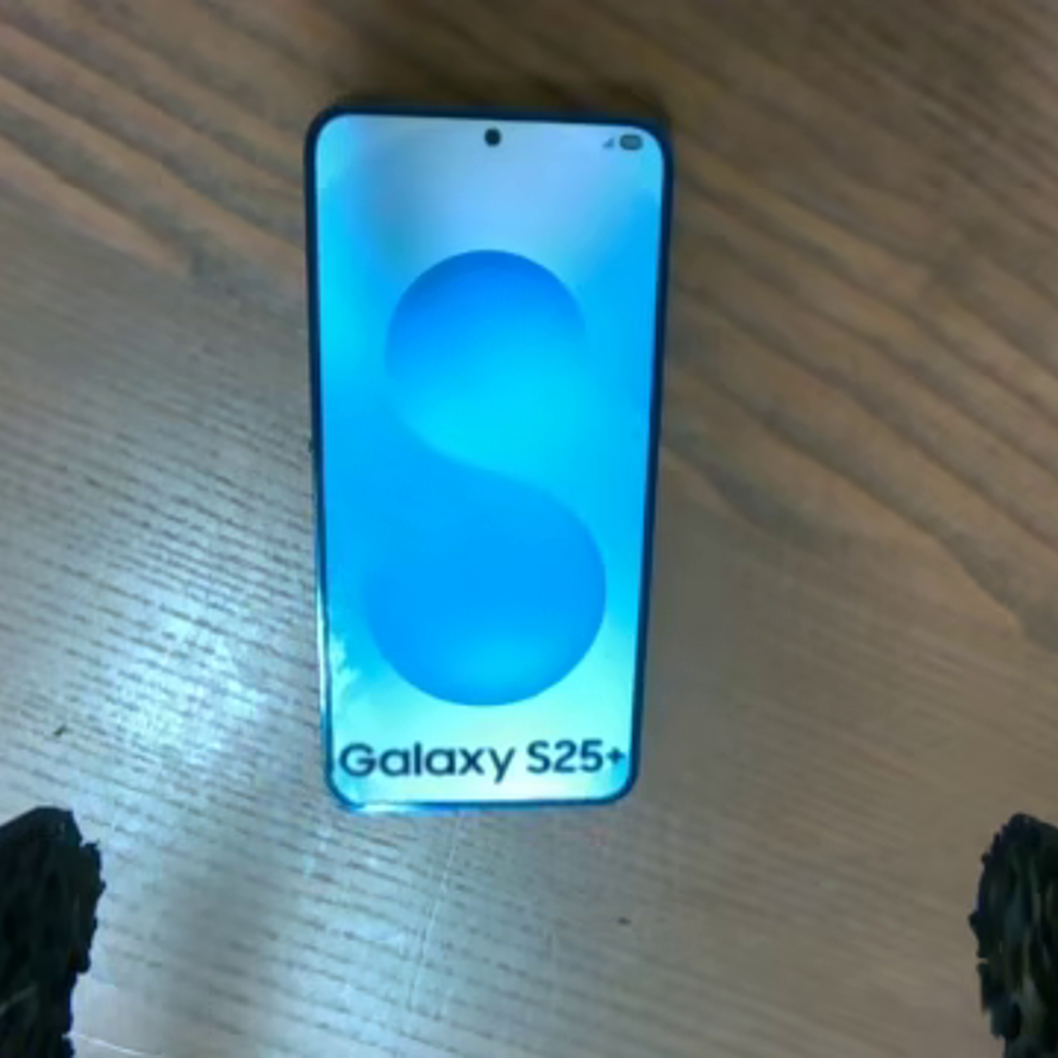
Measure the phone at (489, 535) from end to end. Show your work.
Real size ≈ 15.5 cm
Edge pixels: (489, 113), (489, 803)
Size in the image = 803 - 113 = 690 px
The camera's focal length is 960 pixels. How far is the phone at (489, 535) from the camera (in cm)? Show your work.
Distance from the camera = focal length * real size / size in the image = 960 * 15.5 / 690 = 21.6 cm
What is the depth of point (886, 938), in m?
0.27
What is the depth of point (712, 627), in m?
0.24
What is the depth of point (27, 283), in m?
0.20
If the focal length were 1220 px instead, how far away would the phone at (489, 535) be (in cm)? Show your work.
Distance from the camera = focal length * real size / size in the image = 1220 * 15.5 / 690 = 27.4 cm
